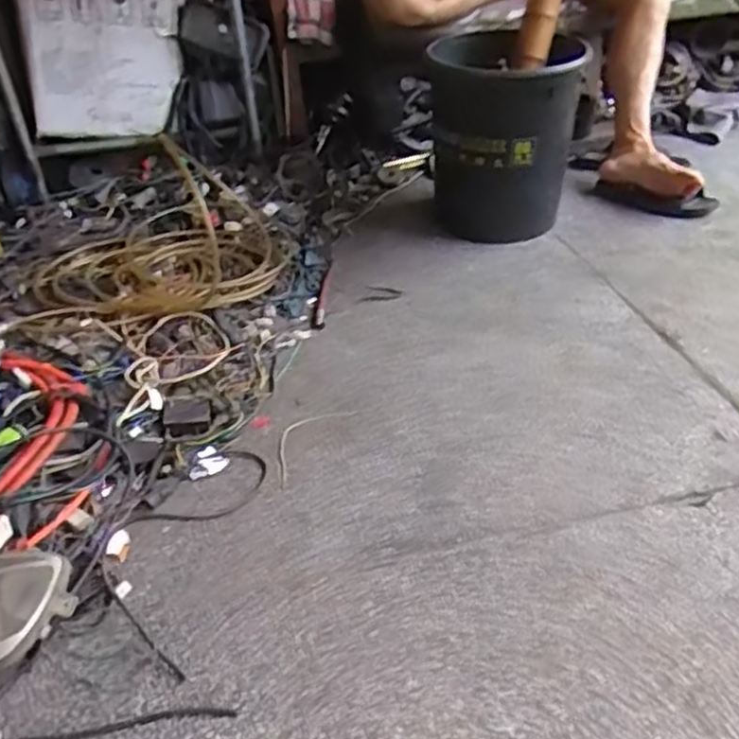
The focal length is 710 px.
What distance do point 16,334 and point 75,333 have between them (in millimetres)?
89

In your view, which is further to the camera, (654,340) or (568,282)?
(568,282)

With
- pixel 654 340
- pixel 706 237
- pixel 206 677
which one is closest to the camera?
pixel 206 677

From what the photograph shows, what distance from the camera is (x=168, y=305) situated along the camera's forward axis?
4.119 feet

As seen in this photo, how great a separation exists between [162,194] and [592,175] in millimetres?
1043

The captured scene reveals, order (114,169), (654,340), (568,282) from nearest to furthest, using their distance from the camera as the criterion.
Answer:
(654,340) → (568,282) → (114,169)

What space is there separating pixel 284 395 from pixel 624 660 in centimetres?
61.3

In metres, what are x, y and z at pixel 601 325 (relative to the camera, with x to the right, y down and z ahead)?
(0.411, -0.079, 1.268)

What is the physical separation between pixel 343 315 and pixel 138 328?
1.187 feet

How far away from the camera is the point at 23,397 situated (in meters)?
1.011

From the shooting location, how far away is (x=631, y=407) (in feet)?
3.590

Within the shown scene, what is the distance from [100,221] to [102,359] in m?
0.601

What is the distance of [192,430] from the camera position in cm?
104.8

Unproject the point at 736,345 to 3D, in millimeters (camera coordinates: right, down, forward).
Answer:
(626, -40, 1223)

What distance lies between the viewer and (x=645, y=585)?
0.836 meters

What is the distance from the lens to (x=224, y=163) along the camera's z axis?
1.891 meters

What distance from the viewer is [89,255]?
4.880 ft

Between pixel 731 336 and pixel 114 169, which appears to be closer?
pixel 731 336

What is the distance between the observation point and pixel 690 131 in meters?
2.105

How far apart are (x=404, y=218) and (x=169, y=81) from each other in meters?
0.644

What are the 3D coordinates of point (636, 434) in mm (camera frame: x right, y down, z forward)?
(388, 95, 1043)

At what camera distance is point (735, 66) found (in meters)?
2.306
